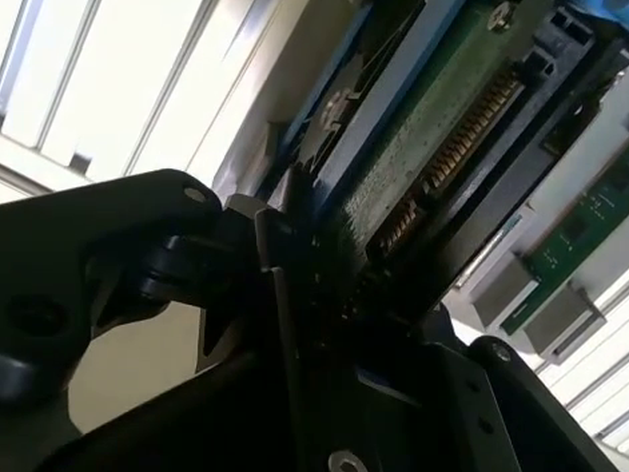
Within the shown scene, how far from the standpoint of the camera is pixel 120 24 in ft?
0.707

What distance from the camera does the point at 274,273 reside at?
101 mm

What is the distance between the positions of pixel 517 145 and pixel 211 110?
0.539 feet

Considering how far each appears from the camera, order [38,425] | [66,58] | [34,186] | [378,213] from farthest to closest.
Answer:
1. [34,186]
2. [66,58]
3. [378,213]
4. [38,425]

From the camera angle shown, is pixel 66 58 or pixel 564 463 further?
pixel 66 58

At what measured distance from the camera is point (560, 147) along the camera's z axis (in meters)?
0.098

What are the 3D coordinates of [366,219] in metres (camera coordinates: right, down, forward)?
(0.012, -0.004, 0.122)

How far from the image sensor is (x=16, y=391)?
0.210 ft

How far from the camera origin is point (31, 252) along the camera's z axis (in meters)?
0.078

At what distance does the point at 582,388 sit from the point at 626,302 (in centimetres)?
6.6

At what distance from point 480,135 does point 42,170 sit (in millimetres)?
220

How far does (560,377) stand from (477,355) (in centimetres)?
23.9

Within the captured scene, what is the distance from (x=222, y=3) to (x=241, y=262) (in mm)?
143

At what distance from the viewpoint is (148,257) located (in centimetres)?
10.1

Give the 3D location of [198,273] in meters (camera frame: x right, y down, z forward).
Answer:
(-0.024, 0.008, 0.107)

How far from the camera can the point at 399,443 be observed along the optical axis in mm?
87

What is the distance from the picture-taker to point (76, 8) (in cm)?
21.3

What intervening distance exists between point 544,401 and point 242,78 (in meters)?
0.176

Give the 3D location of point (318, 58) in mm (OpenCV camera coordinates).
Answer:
(2, -73, 219)

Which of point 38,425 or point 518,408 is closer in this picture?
point 38,425

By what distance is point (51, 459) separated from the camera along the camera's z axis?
0.061m

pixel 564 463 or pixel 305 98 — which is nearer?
pixel 564 463

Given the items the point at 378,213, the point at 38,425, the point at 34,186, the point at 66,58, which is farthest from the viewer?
the point at 34,186
